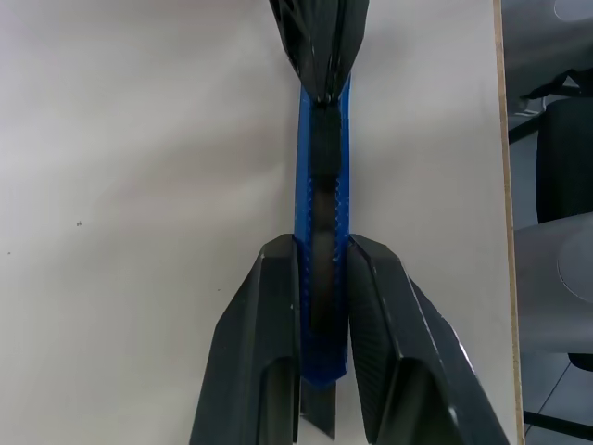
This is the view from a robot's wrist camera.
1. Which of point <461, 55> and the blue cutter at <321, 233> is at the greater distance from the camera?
Point <461, 55>.
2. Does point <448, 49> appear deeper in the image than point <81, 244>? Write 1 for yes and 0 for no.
1
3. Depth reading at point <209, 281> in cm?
10.4cm.
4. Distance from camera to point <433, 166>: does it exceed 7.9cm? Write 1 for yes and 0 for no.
1
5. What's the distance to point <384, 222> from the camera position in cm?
10.9cm.
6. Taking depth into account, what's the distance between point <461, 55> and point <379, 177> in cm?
5.8cm.
